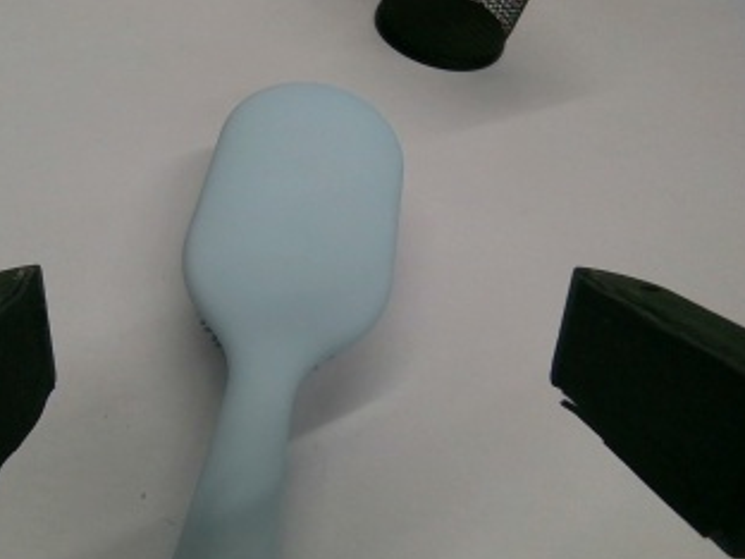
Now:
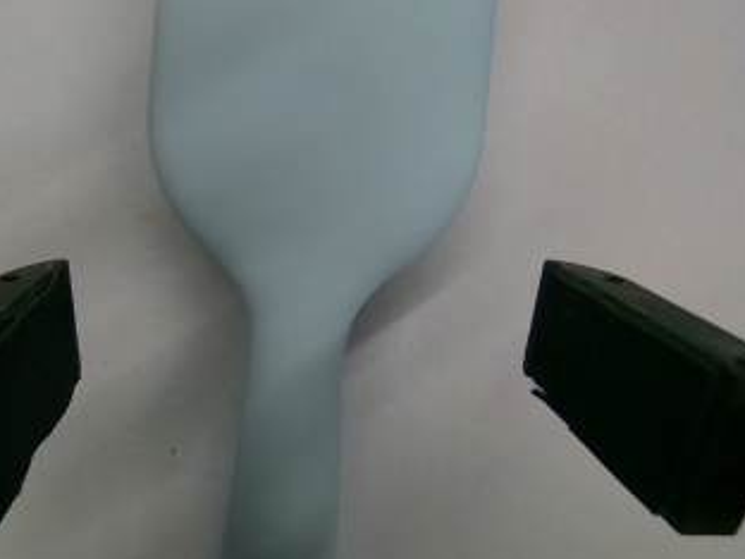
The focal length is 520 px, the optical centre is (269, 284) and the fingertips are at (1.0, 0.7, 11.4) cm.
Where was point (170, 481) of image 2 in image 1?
[135, 523]
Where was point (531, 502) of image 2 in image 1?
out of view
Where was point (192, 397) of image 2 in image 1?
[167, 453]
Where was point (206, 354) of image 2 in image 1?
[185, 421]
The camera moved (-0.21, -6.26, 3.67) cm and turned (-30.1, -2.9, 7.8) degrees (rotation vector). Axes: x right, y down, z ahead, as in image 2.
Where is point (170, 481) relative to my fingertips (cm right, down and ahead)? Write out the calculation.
In image 1: (135, 523)
Lens distortion: small
Corrected for the turn = (135, 523) rotated by (30.1, 2.9, -7.8) degrees = (187, 247)
Shift in y = 247 - 481 = -234 px
Pixels from centre = 247 - 284 = -37 px
Depth = (focal length × move down - pixels from centre × move ahead) / shift = (520 × (-6.26) - (-37) × 3.67) / (-234) = (-3255.2 - (-135.79)) / (-234) = -3119.41 / (-234) = 13.3 cm
Right of the camera = (x - centre x) × depth / focal length = (170 - 269) × 13.3 / 520 = -2.5 cm
Down from the camera = (y - centre y) × depth / focal length = (481 - 284) × 13.3 / 520 = 5.0 cm
From the fingertips = (right, down, depth) - fingertips = (-2.5, 5.0, 13.3) - (1.0, 0.7, 11.4) = (-3.5, 4.3, 1.9) cm
Between the fingers? no
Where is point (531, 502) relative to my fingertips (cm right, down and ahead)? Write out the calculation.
In image 1: out of view, so can't triangulate
Depth ≈ 13.7 cm
Right of the camera = (x - centre x) × depth / focal length = (531 - 269) × 13.7 / 520 = 6.9 cm
Down from the camera = (y - centre y) × depth / focal length = (502 - 284) × 13.7 / 520 = 5.7 cm
From the fingertips = (right, down, depth) - fingertips = (6.9, 5.7, 13.7) - (1.0, 0.7, 11.4) = (5.9, 5.0, 2.3) cm
Between the fingers? no
